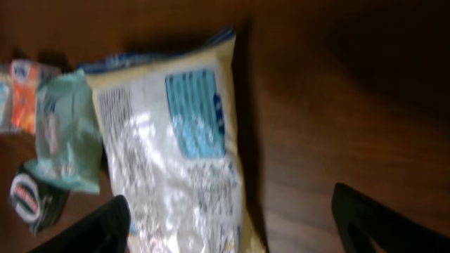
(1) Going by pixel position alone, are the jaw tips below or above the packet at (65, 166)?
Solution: below
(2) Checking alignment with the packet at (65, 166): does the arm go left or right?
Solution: left
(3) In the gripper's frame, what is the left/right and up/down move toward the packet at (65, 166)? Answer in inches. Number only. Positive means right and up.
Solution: [-6.1, -2.2]
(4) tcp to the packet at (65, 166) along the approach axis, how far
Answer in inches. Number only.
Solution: 4.4
